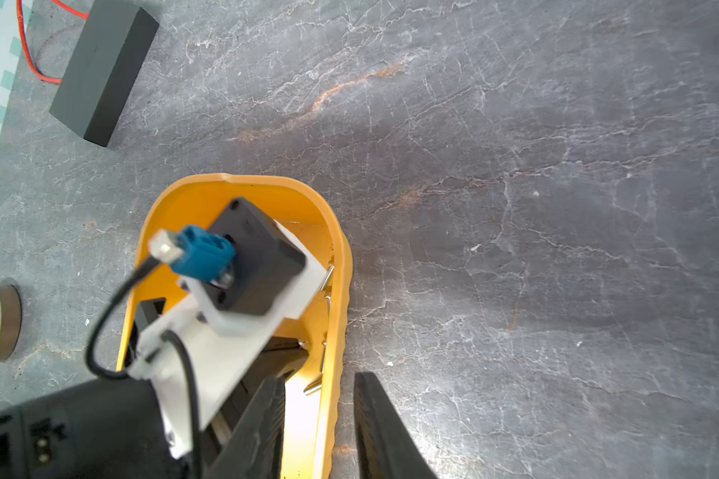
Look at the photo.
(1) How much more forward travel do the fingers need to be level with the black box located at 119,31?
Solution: approx. 0.338 metres
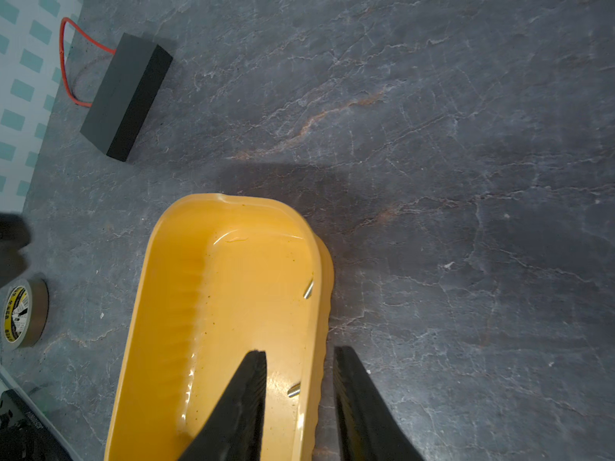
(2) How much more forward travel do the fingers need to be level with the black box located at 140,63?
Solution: approx. 0.356 metres
